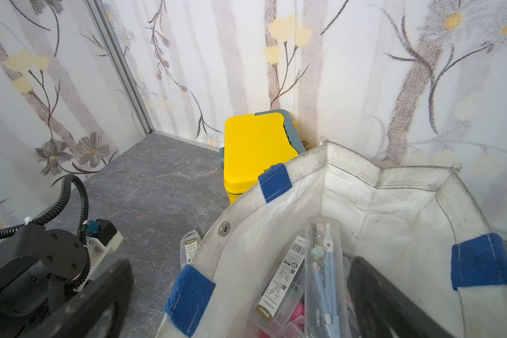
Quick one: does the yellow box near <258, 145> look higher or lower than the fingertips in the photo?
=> higher
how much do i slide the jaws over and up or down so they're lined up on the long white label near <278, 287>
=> 2.1 inches right and 7.5 inches down
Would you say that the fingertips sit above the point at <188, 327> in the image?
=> yep
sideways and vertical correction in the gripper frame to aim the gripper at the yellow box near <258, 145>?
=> 1.7 inches right and 4.1 inches down
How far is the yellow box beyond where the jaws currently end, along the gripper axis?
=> approx. 13.6 inches
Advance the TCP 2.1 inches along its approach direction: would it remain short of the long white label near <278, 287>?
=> yep
